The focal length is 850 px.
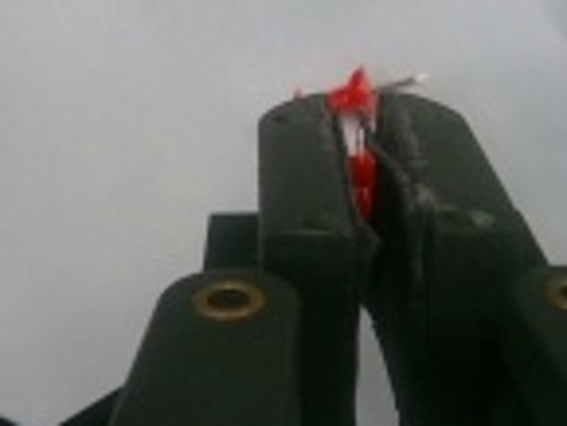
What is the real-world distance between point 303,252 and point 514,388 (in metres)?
0.022

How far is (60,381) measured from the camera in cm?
13.9

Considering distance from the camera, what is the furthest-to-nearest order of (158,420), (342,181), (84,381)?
(84,381), (342,181), (158,420)

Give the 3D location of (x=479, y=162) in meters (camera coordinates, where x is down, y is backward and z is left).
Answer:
(-0.005, -0.091, -0.021)

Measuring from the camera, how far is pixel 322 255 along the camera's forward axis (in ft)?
0.258

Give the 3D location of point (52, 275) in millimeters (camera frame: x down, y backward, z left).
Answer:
(11, -148, 40)

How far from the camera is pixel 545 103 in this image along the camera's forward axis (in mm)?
140

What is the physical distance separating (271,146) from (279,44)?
0.213 ft

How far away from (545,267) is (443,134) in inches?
0.98

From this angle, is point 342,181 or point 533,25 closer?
point 342,181

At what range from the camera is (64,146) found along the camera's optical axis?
0.158 metres

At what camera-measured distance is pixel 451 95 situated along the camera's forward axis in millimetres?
145

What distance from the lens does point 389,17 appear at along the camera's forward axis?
0.154m

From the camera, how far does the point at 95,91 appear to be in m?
0.162

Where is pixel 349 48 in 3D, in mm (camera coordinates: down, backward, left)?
(-30, -153, -12)

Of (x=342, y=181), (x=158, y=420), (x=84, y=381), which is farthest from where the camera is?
(x=84, y=381)

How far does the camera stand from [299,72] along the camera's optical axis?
0.153m

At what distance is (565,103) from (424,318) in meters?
0.075

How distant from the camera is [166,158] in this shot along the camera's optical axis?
0.152 metres

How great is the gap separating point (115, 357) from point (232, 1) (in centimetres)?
7.1

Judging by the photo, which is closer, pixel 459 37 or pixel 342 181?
pixel 342 181

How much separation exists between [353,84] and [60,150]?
0.056 m

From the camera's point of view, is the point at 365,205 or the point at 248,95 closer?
the point at 365,205
